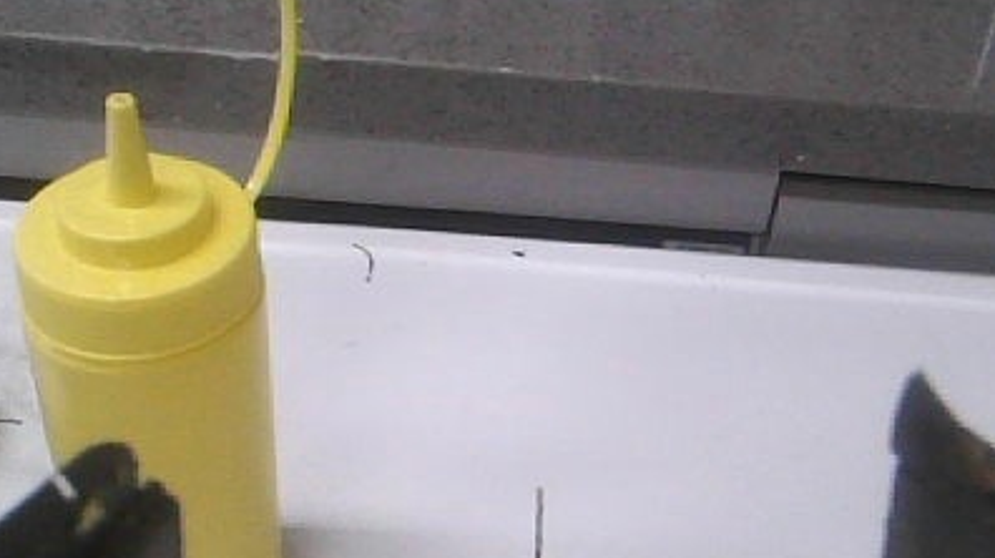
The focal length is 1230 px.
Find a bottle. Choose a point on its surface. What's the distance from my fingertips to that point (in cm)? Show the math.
Where the fingertips would meet: pixel (531, 524), depth ≈ 11.7 cm
Bottle: pixel (136, 250), depth ≈ 30.2 cm
Forward = object depth − fingertip depth = 30.2 − 11.7 = 18.5 cm
Right of the fingertips ≈ -9.1 cm
Down from the fingertips ≈ -1.6 cm
Straight-line distance = √(forward² + right² + down²) = √(18.5² + (-9.1)² + (-1.6)²) = 20.7 cm
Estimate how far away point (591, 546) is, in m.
0.446
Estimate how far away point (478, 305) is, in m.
0.545
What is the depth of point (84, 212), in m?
0.307
